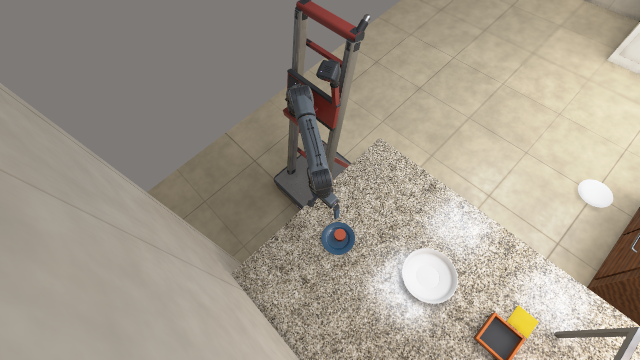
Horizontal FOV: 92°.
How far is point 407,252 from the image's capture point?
63.28 inches

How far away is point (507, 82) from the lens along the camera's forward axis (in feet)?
10.672

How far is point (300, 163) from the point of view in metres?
2.776

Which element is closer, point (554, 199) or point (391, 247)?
point (391, 247)

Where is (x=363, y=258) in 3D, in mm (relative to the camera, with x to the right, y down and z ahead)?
(225, 406, 1611)

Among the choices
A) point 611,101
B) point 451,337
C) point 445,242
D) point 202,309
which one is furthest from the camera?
point 611,101

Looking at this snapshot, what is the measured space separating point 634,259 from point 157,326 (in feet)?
9.071

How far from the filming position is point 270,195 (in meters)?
2.866

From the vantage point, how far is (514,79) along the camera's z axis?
3.264m

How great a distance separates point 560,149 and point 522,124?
1.272 ft

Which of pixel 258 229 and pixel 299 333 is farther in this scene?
pixel 258 229

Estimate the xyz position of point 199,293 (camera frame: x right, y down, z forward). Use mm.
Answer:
(-338, 319, 874)

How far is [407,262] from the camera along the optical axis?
155.6cm

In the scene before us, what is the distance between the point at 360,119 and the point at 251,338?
255.1 centimetres

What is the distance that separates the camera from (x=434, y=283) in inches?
59.86

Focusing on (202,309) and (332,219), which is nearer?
(202,309)

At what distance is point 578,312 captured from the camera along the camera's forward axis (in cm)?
141.9

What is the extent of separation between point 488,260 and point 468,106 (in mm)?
2072

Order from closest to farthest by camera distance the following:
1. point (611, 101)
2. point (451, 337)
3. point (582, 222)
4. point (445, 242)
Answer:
point (451, 337), point (445, 242), point (582, 222), point (611, 101)

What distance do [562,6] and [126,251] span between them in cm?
502.5

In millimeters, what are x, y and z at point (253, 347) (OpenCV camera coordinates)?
(-197, 496, 921)

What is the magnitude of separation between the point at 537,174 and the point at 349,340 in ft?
7.701

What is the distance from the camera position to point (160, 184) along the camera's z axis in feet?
9.905
